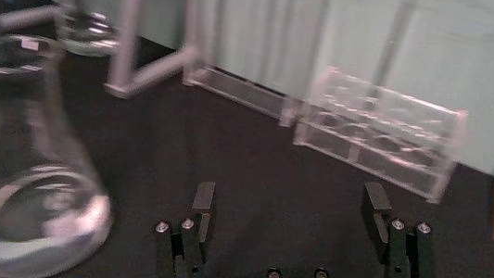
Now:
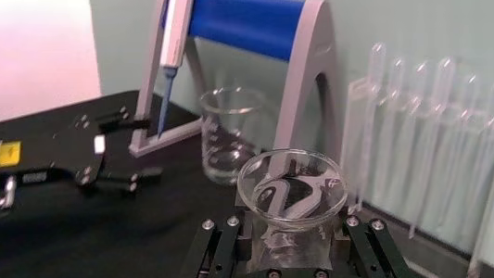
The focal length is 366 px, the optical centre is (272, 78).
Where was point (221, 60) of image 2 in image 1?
out of view
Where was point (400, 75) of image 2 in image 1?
out of view
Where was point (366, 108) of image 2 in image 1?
out of view
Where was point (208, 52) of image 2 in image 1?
out of view
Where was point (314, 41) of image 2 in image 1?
out of view
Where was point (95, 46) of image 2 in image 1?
out of view
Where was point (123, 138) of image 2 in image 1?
out of view
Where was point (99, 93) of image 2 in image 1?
out of view
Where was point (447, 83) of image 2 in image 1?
out of view
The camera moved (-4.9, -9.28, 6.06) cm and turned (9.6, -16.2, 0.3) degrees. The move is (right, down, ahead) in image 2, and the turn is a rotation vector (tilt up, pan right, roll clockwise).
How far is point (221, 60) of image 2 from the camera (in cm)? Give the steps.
Same point in image 1: out of view, so can't triangulate
Depth: about 65.4 cm
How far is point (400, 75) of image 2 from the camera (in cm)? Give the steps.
Same point in image 1: out of view, so can't triangulate
Depth: about 36.9 cm
